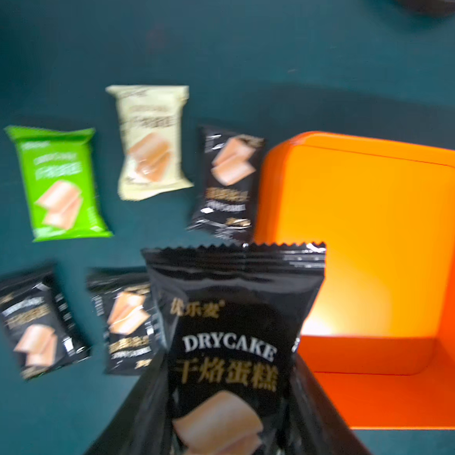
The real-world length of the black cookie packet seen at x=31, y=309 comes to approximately 7 cm.
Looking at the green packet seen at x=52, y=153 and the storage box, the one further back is the storage box.
